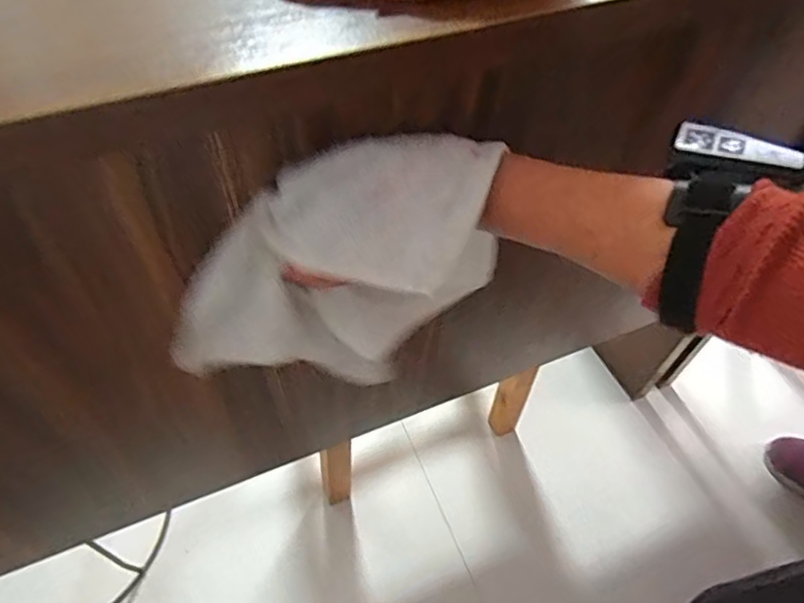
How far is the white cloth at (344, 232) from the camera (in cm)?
39.1
